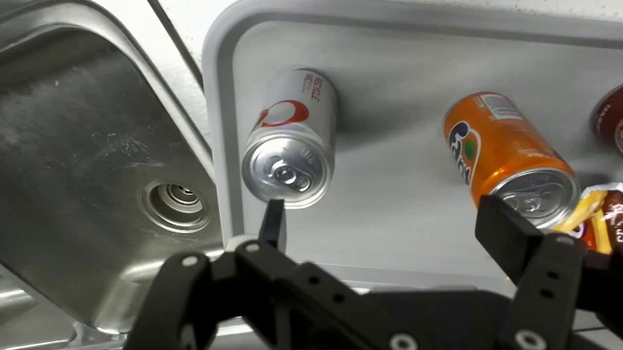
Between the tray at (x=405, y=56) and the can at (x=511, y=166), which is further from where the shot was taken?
The tray.
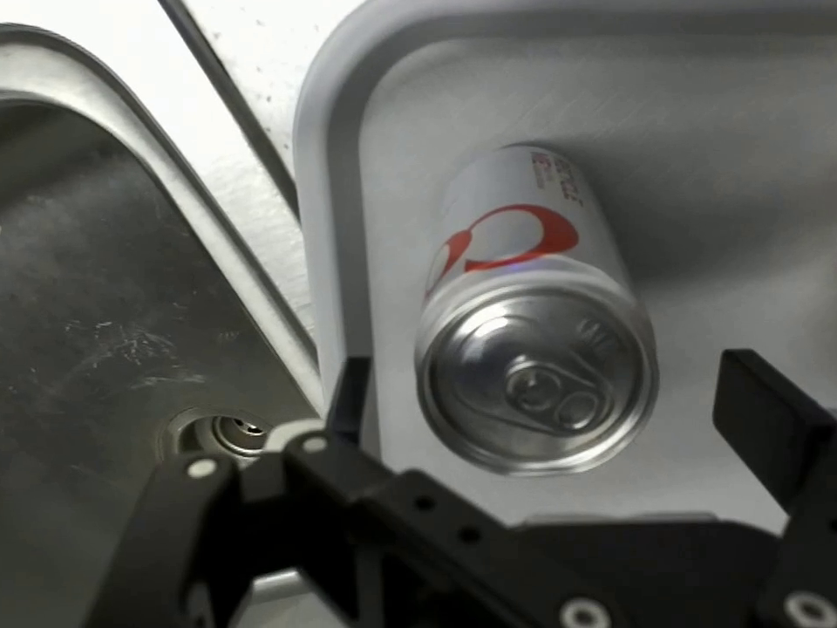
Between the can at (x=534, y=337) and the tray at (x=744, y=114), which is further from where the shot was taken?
The tray.
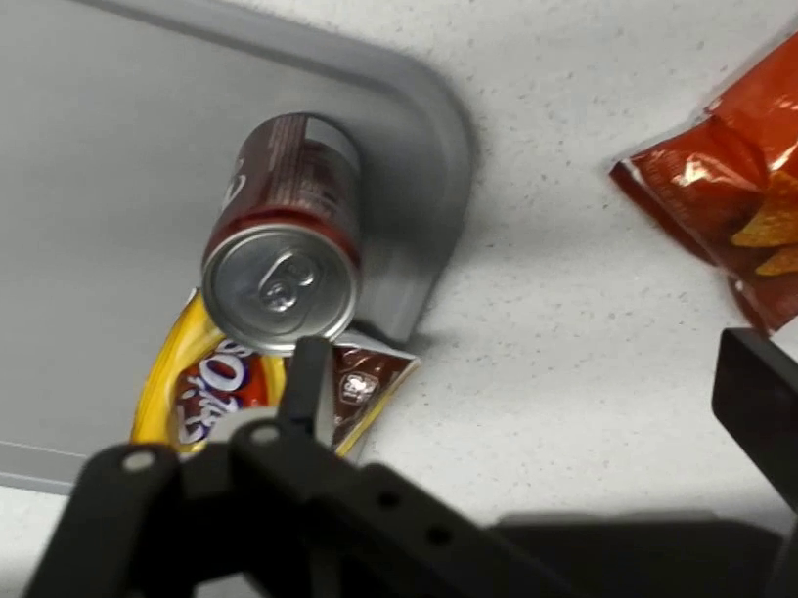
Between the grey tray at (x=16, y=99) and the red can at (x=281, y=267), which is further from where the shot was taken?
The grey tray.
